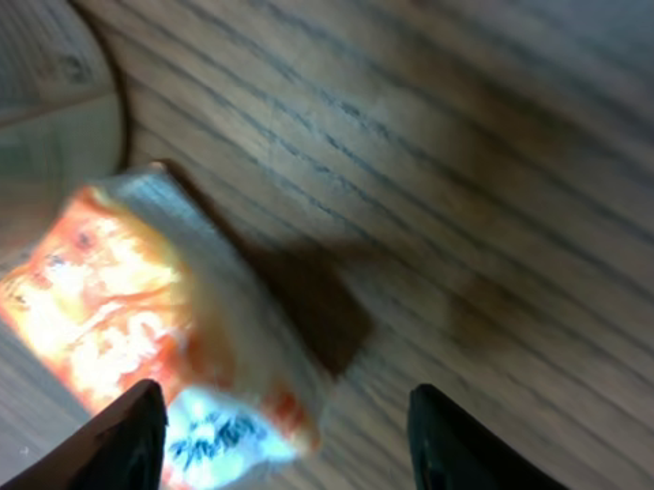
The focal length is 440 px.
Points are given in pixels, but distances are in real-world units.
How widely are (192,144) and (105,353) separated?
53 millimetres

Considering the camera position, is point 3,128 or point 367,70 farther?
point 367,70

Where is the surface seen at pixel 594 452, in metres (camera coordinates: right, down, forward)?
(0.067, 0.052, 0.115)

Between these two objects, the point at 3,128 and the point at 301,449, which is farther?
the point at 301,449

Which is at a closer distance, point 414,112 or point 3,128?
point 3,128

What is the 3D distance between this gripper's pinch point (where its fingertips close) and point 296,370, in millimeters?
13

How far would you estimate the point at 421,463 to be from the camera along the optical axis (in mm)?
87

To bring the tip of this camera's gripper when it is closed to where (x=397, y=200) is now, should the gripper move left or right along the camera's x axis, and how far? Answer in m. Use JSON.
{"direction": "right", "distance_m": 0.023}

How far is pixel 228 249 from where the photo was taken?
109 millimetres

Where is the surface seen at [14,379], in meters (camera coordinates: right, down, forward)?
(-0.110, 0.047, 0.148)

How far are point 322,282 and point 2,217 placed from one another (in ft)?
0.229

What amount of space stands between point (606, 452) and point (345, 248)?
0.272ft

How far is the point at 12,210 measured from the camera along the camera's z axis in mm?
77

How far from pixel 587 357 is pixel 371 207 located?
6.1 cm

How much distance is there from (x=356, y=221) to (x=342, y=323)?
0.092 feet

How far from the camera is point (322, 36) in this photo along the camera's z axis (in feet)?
0.307

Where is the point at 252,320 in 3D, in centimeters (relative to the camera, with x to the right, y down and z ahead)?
(-1.7, 1.8, 10.2)

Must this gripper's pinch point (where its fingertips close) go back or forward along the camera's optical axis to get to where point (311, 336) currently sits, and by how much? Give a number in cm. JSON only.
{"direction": "forward", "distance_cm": 2.4}

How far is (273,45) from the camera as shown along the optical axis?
96 millimetres

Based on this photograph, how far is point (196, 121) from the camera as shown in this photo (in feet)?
0.344

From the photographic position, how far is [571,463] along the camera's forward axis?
0.117 m

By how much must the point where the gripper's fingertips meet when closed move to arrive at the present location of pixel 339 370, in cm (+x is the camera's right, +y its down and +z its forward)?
(1.0, 0.0, 2.6)

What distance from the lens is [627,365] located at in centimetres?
10.6

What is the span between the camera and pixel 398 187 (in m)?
0.101

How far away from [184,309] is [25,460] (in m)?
0.132
